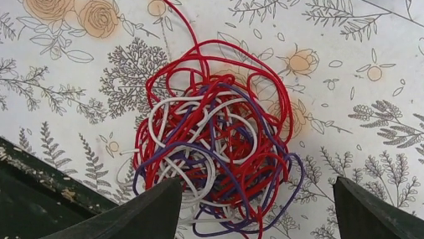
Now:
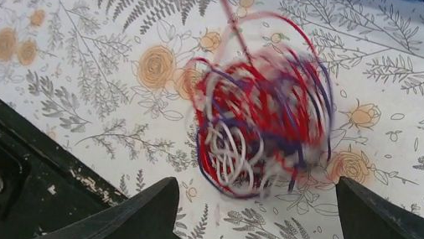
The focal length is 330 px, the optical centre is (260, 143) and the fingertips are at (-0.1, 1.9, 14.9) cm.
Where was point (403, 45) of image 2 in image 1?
out of view
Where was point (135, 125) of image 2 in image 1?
[30, 67]
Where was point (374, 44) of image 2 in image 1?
out of view
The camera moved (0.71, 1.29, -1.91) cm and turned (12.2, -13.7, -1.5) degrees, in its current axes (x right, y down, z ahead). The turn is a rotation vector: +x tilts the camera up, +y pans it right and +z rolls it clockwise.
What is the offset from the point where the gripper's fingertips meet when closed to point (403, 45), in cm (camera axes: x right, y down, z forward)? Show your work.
Match in image 1: out of view, so can't triangulate
Depth ~ 22.3 cm
Right of the camera ~ 9.8 cm
Down from the camera ~ -6.7 cm
Offset = (right, down, depth) - fingertips = (9.8, -6.7, 22.3) - (-0.1, 1.9, 14.9) = (9.9, -8.6, 7.4) cm
Between the fingers? no
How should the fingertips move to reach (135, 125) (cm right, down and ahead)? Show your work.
Match in image 1: (30, 67)
Lens distortion: small
With the camera's turn undone = (30, 67) rotated by (-12.2, 13.7, 1.5) degrees = (137, 139)
Shift in y = 139 - 125 = 14 px
Pixels from centre = 139 - 143 = -4 px
Depth = (focal length * move down - pixels from centre * move ahead) / shift = (330 * 1.29 - (-4) * (-1.91)) / 14 = (425.7 - 7.64) / 14 = 418.06 / 14 = 29.9 cm
Right of the camera = (x - centre x) * depth / focal length = (135 - 260) * 29.9 / 330 = -11.3 cm
Down from the camera = (y - centre y) * depth / focal length = (125 - 143) * 29.9 / 330 = -1.6 cm
Offset = (right, down, depth) - fingertips = (-11.3, -1.6, 29.9) - (-0.1, 1.9, 14.9) = (-11.2, -3.5, 15.0) cm
Between the fingers? no
